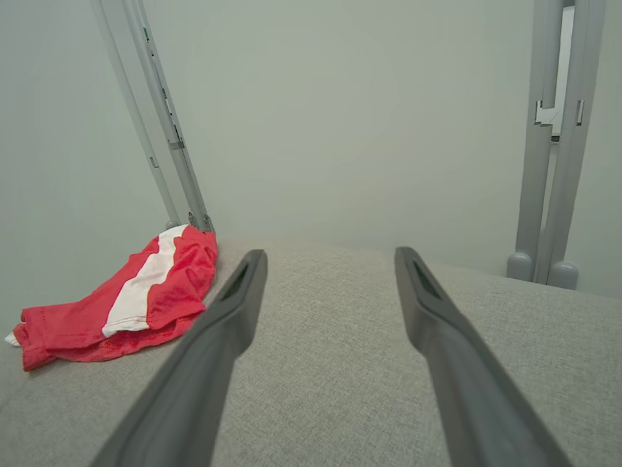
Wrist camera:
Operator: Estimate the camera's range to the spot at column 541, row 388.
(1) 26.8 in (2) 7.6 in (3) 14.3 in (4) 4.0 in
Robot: (2)
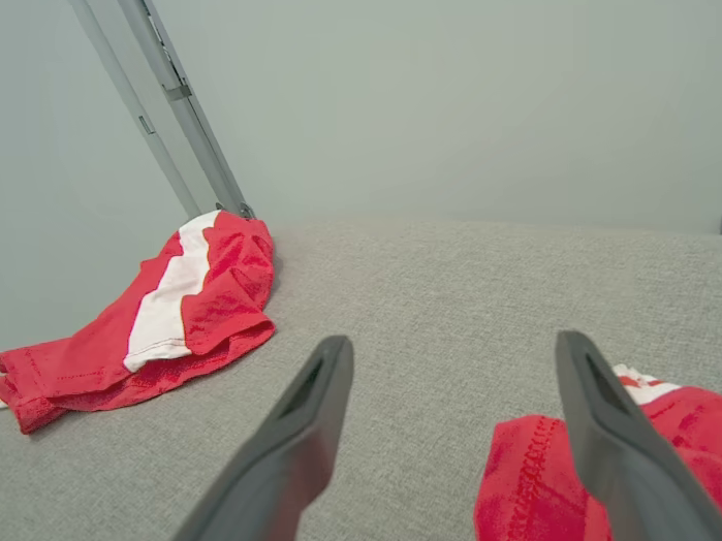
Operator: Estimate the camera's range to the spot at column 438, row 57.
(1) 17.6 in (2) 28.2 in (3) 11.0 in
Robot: (2)
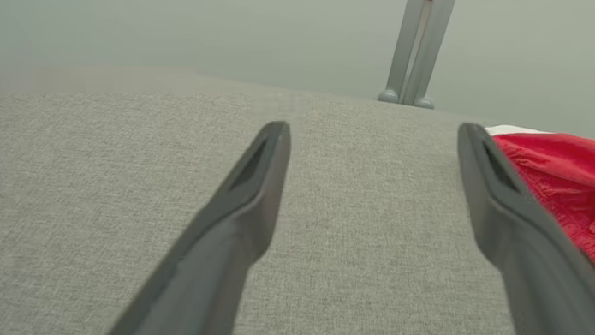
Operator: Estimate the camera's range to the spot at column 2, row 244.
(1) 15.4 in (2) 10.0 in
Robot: (2)
